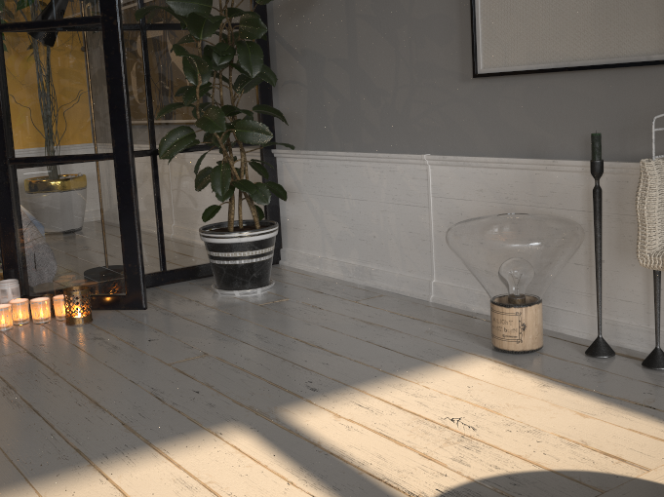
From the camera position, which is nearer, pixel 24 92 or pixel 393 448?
pixel 393 448

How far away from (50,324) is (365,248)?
1388 mm

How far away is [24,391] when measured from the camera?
8.82 feet

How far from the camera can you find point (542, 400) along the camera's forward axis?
2.39 meters

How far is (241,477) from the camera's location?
2.01 m

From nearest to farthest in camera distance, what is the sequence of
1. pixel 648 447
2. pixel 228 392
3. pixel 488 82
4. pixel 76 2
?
1. pixel 648 447
2. pixel 228 392
3. pixel 488 82
4. pixel 76 2

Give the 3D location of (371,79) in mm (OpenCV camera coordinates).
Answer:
(171, -723, 3663)

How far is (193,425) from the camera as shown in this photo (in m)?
2.34

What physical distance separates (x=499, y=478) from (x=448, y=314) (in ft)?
4.64

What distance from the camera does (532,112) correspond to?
2.97 m

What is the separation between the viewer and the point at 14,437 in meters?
2.32

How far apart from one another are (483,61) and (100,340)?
1739 millimetres

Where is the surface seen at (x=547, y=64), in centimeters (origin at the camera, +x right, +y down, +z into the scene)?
(71, -61, 286)

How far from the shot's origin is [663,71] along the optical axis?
2541mm

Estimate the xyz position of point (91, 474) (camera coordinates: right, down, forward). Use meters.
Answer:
(-0.57, 0.54, 2.06)

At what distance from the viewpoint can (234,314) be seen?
349 centimetres

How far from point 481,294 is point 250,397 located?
114cm

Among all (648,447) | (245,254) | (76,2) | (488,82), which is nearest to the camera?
(648,447)

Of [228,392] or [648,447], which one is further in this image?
[228,392]

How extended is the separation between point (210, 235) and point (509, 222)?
1516 mm

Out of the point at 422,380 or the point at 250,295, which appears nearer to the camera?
the point at 422,380

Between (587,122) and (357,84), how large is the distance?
1236mm

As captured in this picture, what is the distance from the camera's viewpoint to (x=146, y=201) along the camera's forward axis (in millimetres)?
4030
